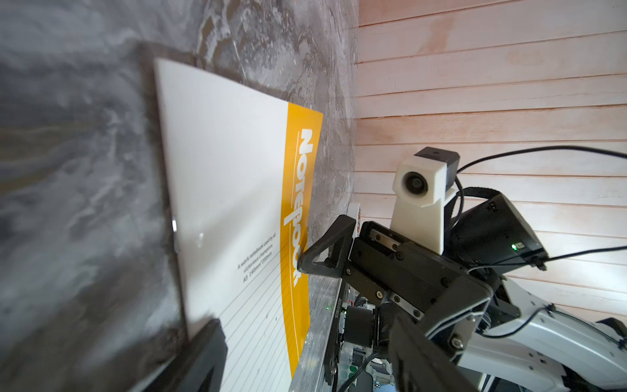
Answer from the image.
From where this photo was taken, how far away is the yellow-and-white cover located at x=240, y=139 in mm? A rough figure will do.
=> approx. 103 mm
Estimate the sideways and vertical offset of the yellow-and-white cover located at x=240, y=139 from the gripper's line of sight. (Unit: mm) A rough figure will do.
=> left 32 mm, up 65 mm
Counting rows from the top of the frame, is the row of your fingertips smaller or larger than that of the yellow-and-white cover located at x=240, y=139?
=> larger
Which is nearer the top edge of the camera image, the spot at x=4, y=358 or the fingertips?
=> the fingertips
